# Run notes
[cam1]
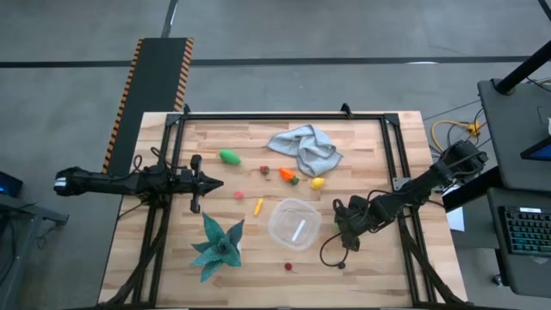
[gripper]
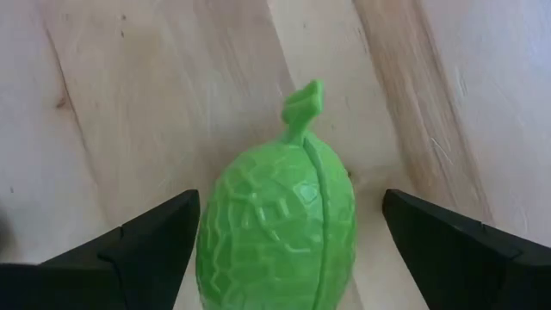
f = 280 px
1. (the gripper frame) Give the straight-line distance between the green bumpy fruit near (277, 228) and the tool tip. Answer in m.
About 0.031 m.
